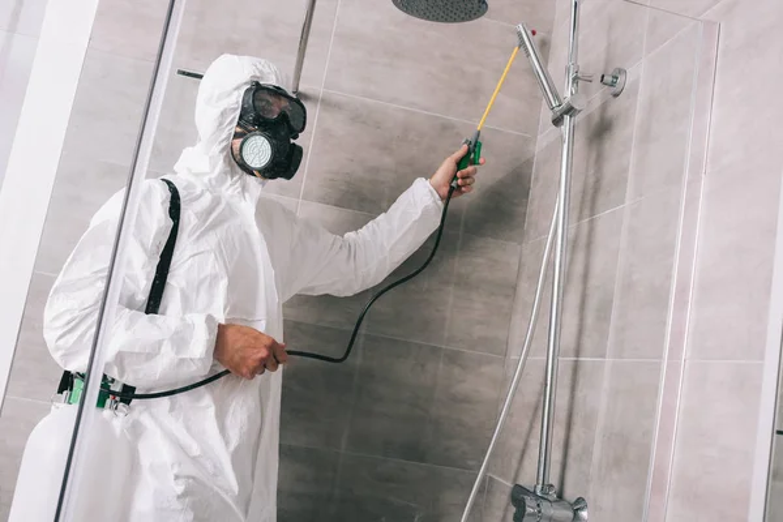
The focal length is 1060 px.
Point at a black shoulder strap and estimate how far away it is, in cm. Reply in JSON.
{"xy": [162, 266], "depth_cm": 228.9}
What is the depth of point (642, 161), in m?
2.474
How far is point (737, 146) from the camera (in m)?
2.216
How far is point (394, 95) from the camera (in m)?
2.714
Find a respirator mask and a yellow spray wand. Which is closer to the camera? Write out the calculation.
Respirator mask: pixel (269, 132), depth: about 247.4 cm
Yellow spray wand: pixel (475, 140), depth: about 273.0 cm
Comparison: 247.4 < 273.0
Closer to the camera: respirator mask
